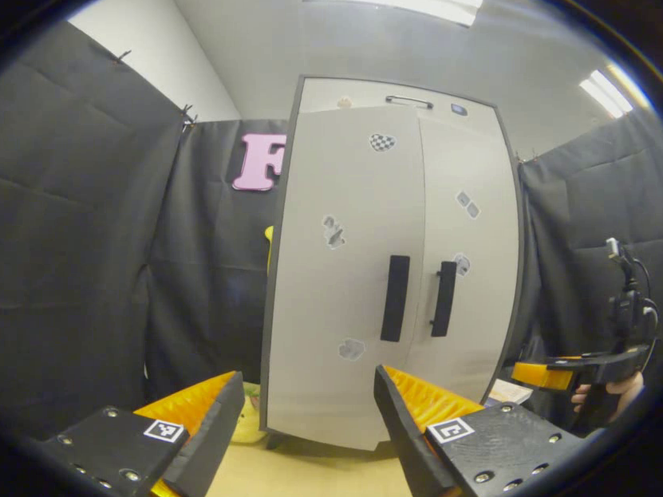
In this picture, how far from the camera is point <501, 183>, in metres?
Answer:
0.487 m.
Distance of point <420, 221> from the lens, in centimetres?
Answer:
42.3 cm.
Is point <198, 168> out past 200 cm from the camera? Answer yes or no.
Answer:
No.
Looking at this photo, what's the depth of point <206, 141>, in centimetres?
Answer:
107.8 cm.
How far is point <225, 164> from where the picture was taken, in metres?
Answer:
1.076 m.
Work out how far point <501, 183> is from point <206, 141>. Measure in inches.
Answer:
50.1 in.
